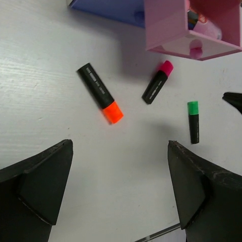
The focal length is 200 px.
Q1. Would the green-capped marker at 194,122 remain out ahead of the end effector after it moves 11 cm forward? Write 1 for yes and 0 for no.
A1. 1

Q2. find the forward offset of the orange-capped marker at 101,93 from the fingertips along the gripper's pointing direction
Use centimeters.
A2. 15.6 cm from the fingertips.

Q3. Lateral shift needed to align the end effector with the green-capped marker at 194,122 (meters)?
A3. I'd say 0.169 m to the right.

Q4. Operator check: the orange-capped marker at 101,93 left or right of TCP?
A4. My answer: left.

